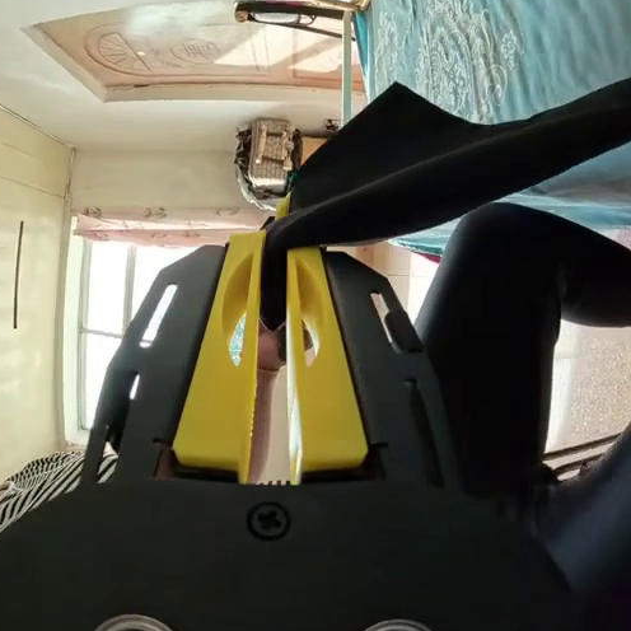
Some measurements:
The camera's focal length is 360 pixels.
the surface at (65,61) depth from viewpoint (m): 1.743
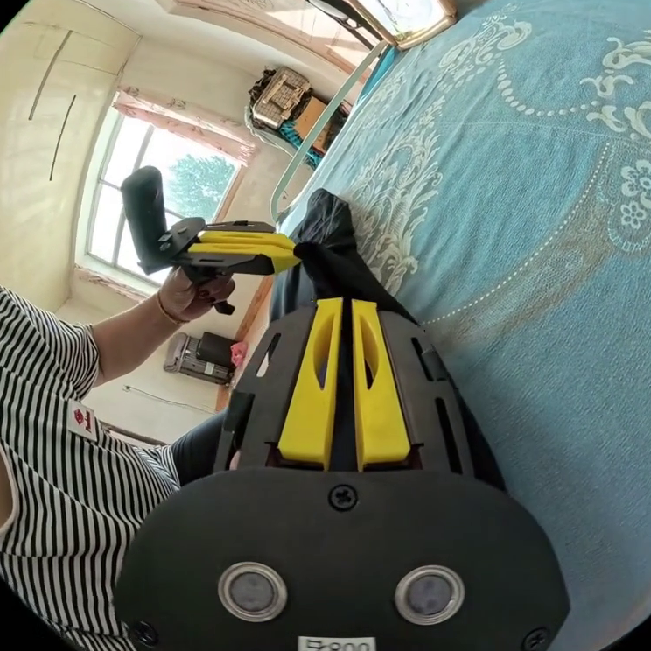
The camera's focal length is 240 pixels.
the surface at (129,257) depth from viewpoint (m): 3.510
